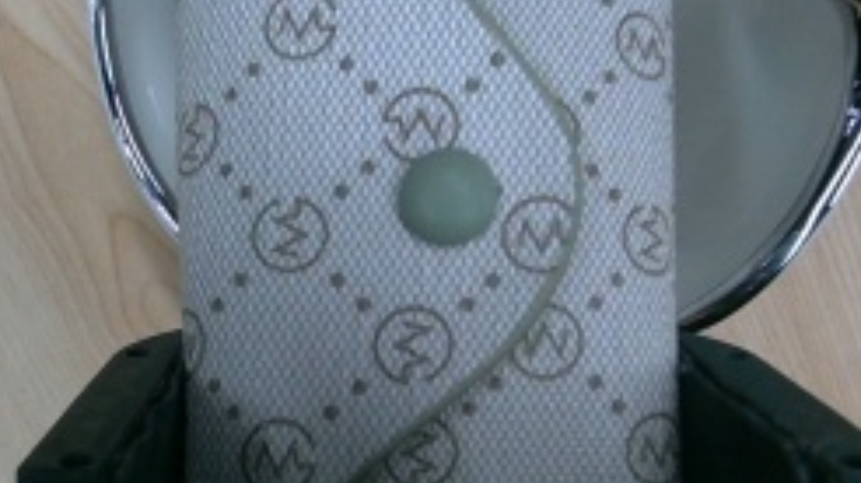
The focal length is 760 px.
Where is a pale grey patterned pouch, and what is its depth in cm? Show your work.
Location: (428, 229)
Endpoints: (184, 261), (670, 253)
Apparent span = √((670 − 184)² + (261 − 253)²) = 486 px
True span ≈ 4.9 cm
Depth = focal length × true span ÷ apparent span = 760 × 4.9 ÷ 486 = 7.7 cm
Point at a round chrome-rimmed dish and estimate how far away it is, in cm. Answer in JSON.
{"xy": [845, 71], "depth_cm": 10.7}
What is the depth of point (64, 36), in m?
0.19
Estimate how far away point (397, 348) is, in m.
0.07
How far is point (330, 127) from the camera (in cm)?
7.4
